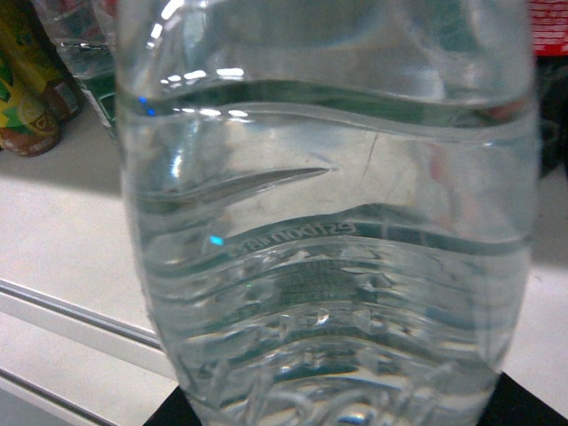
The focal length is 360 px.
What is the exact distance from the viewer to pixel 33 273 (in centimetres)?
29.6

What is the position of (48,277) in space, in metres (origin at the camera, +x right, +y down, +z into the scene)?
(-0.199, 0.047, 0.290)

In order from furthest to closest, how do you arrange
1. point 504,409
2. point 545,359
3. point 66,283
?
1. point 66,283
2. point 545,359
3. point 504,409

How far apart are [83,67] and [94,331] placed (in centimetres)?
19.0

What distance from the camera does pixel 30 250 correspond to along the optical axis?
1.035 feet

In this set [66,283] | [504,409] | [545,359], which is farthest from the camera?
[66,283]

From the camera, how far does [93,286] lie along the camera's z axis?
276mm

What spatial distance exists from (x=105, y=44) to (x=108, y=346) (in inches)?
8.24

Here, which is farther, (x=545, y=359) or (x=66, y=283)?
(x=66, y=283)

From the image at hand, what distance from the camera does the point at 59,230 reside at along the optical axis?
0.328 metres

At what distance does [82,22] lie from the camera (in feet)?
0.768

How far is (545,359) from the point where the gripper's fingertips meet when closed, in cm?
16.2

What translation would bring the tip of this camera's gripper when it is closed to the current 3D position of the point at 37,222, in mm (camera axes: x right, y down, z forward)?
(-254, -21, 241)

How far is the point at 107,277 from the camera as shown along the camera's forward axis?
0.278 m

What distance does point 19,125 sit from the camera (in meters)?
0.395

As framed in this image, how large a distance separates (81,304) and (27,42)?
0.331 meters

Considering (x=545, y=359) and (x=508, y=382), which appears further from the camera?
(x=545, y=359)

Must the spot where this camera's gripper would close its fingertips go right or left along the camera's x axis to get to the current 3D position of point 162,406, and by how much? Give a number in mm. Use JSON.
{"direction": "left", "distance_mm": 31}

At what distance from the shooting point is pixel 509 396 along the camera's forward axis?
0.062m

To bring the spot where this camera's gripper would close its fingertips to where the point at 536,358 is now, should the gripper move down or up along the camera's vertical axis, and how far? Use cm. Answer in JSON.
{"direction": "down", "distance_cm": 5.2}

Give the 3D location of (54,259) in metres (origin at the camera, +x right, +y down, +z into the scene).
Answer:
(-0.202, 0.034, 0.302)

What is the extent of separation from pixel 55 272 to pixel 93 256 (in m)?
0.033

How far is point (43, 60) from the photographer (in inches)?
16.55

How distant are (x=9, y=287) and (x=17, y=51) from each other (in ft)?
0.883

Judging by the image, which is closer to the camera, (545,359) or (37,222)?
(545,359)

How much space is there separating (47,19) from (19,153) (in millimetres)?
250

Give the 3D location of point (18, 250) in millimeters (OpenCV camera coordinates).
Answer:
(-245, 27, 318)
